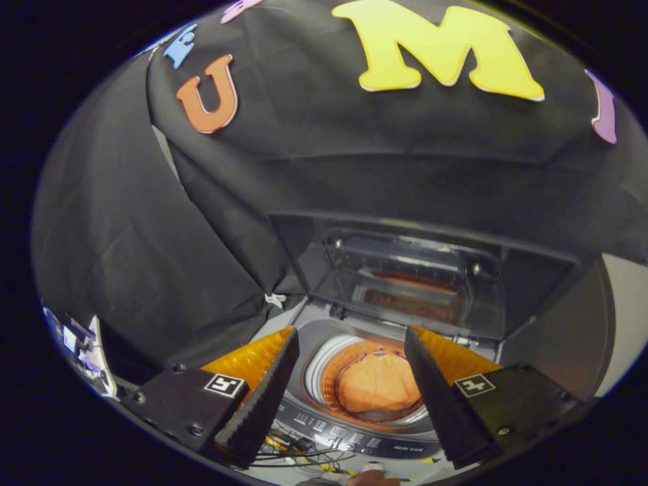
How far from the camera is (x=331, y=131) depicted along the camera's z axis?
0.448m

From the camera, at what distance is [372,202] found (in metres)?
0.558

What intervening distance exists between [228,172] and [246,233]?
35.9cm

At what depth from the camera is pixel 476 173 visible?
1.178ft

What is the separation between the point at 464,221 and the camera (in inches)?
18.12

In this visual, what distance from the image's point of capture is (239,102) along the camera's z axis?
456mm

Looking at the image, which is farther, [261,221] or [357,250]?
[261,221]

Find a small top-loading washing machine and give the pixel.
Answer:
(362,432)

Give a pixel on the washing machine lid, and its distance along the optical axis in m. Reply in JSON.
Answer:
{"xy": [410, 283], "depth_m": 0.210}

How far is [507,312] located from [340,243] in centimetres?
22.0

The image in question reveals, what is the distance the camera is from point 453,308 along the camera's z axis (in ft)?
0.694

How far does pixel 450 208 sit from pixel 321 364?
497 mm

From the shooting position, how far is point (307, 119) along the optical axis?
0.443 m

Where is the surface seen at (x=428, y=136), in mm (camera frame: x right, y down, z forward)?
(202, -254, 354)

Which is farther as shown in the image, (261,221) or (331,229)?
(261,221)

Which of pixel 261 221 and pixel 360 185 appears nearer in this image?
pixel 360 185

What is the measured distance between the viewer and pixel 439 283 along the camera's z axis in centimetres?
19.0

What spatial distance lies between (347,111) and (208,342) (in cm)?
141.5

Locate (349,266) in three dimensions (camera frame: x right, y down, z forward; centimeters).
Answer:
(2.8, 3.0, 24.1)
